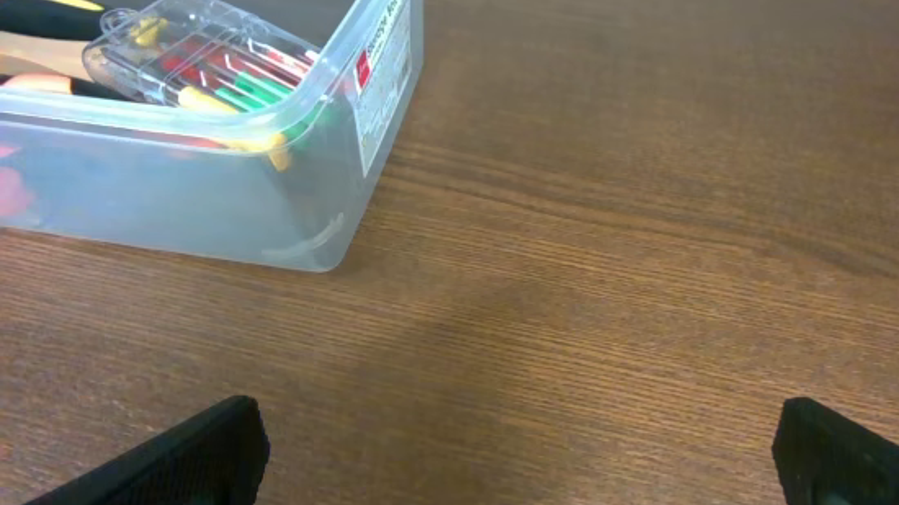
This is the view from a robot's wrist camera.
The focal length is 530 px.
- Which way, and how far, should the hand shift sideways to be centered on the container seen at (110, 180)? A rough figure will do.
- 0.15 meters left, roughly.
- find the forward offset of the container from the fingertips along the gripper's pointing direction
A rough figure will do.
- 0.11 meters from the fingertips.
